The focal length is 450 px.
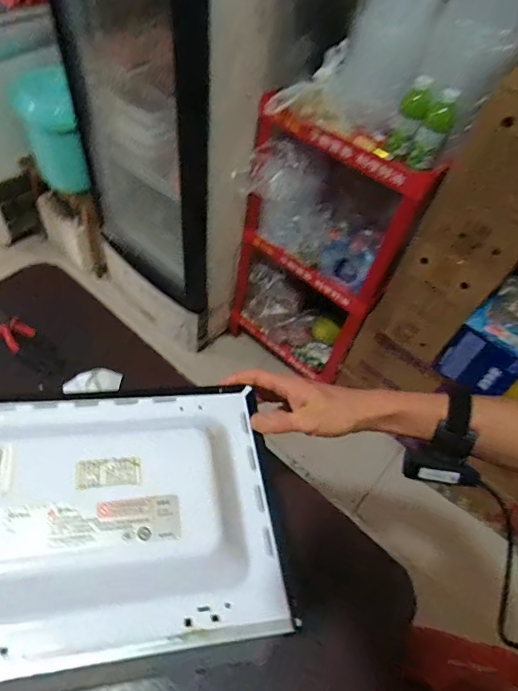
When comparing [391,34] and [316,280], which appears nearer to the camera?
[391,34]

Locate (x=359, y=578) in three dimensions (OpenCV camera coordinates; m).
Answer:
(0.148, 0.351, 0.683)

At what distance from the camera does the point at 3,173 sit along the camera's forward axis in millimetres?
1725

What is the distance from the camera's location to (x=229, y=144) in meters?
1.164

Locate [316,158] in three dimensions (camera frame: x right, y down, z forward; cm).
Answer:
(14.2, -47.6, 117.3)

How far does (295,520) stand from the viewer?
0.716m

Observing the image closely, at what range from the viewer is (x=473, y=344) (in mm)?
1188

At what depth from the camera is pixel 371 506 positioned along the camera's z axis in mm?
1435

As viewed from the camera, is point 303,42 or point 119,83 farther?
point 119,83

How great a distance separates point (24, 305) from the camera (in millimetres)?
831

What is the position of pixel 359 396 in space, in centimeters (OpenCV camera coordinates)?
(10.2, 5.3, 47.9)

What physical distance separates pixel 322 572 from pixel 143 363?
1.513ft

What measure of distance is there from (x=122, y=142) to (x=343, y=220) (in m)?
0.734

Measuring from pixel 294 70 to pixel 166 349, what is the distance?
1.099 metres

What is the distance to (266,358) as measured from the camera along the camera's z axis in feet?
5.882

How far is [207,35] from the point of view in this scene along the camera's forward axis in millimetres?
968

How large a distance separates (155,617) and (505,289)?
1.070 m

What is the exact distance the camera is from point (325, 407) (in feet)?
1.514

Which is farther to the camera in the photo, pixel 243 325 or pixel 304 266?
pixel 243 325

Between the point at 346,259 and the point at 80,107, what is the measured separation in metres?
0.986

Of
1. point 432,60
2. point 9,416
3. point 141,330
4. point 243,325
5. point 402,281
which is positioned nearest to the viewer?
point 9,416

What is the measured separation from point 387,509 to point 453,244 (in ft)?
2.701

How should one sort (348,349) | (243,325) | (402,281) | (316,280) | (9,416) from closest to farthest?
(9,416) < (402,281) < (316,280) < (348,349) < (243,325)
